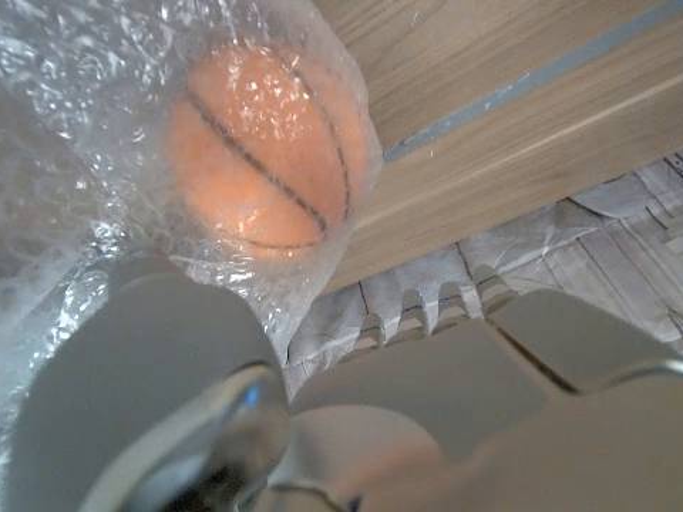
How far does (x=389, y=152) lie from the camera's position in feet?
1.028

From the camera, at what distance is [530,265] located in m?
0.465

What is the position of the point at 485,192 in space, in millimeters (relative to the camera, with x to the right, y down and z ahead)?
(190, -76, 411)

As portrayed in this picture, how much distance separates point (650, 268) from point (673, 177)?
144 mm

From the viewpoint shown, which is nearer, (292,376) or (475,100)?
(475,100)

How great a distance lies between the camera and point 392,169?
33.5 centimetres

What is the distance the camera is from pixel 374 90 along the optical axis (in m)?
0.250

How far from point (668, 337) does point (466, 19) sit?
1.275 ft

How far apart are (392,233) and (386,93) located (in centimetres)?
22.4

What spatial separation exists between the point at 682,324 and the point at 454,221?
10.82 inches

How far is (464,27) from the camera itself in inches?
8.74

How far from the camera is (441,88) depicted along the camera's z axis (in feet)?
0.858

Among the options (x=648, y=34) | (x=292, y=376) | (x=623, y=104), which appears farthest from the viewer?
(x=292, y=376)

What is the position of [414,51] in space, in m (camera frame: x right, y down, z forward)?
(0.053, -0.135, 0.230)

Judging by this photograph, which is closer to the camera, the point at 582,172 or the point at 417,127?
the point at 417,127

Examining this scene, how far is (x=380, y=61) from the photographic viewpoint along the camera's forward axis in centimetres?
23.2

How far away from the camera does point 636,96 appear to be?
316 millimetres

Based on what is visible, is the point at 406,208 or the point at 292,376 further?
the point at 292,376

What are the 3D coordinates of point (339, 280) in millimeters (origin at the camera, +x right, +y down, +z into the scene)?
(-3, 41, 563)

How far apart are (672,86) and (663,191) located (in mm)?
171

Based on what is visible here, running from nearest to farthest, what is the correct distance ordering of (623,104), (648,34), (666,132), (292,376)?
(648,34), (623,104), (666,132), (292,376)

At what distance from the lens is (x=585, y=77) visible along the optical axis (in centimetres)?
28.1

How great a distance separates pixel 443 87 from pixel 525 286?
1.033ft
